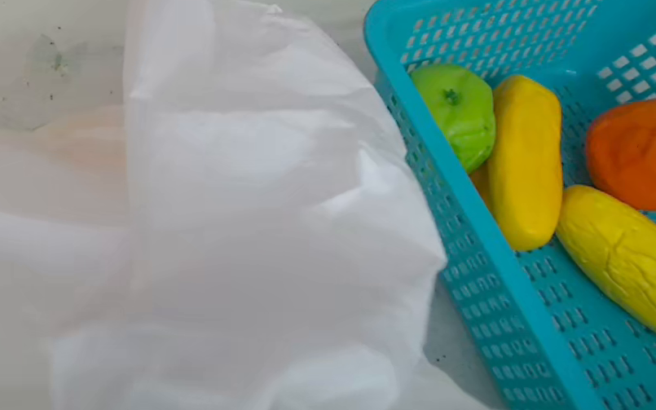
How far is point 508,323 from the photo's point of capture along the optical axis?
360 mm

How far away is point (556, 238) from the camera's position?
1.543 ft

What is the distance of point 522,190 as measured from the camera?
41.5cm

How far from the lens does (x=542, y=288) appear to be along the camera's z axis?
45.3cm

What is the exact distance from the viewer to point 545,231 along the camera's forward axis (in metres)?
0.414

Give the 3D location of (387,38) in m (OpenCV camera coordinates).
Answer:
(0.035, -0.095, 0.357)

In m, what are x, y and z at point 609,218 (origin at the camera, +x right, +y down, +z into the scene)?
(0.165, 0.001, 0.436)

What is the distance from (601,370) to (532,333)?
0.154 metres

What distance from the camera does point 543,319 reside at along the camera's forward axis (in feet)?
1.042

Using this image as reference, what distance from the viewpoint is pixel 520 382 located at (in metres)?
0.377

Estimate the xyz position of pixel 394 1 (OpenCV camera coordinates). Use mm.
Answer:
(41, -121, 367)

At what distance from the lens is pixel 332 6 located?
491mm

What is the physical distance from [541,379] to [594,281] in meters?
0.125

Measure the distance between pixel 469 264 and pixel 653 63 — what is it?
237 mm

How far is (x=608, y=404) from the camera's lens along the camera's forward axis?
44.0 centimetres
